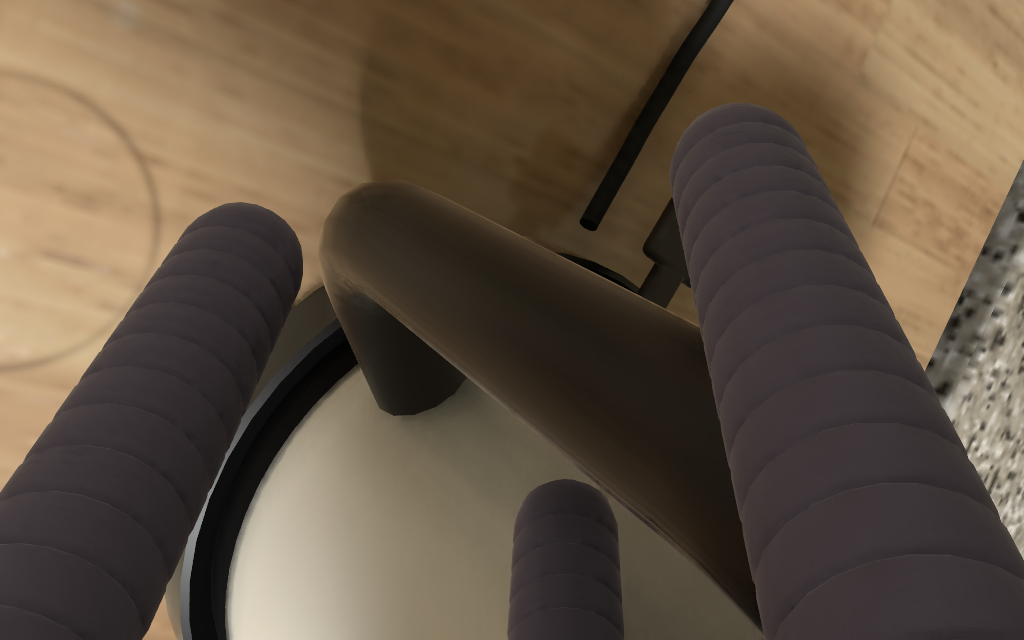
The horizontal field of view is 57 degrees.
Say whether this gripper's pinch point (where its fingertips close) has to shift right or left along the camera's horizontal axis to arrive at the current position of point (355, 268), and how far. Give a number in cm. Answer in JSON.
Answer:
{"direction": "left", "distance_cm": 2.7}

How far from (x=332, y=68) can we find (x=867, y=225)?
0.769ft

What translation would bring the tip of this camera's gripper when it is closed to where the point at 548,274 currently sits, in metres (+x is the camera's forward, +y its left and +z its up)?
(-0.013, -0.005, 0.004)

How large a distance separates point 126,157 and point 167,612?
12.8 centimetres

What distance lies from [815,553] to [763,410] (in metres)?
0.015

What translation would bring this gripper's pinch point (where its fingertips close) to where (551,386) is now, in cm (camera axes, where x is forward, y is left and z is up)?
(-2.5, -0.4, -1.0)

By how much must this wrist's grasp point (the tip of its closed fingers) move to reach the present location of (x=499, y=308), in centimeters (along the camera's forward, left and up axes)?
(-1.4, 0.2, 0.0)

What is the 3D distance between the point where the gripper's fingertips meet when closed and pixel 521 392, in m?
0.022

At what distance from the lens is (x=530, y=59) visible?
27.3cm

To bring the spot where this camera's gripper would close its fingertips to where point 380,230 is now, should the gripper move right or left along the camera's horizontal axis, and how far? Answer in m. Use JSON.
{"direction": "left", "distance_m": 0.022}

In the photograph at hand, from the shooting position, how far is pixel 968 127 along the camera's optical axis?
39.5 cm

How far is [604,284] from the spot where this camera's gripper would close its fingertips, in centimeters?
2.0

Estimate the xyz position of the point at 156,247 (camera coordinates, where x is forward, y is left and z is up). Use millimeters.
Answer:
(234, 88, 18)

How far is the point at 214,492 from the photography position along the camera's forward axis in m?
0.239

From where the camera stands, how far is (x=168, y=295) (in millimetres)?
107

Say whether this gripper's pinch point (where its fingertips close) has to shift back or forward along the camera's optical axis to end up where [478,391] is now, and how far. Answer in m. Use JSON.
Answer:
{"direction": "forward", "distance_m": 0.074}

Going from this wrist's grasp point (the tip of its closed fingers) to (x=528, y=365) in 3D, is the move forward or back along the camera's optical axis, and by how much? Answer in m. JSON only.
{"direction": "back", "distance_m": 0.021}

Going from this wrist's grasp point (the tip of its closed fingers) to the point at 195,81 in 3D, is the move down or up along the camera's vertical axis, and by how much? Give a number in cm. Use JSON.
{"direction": "up", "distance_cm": 5.5}

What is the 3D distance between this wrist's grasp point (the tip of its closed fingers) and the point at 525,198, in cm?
15.1

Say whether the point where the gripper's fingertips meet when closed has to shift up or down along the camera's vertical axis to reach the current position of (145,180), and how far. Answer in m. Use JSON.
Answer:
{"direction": "up", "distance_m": 0.032}
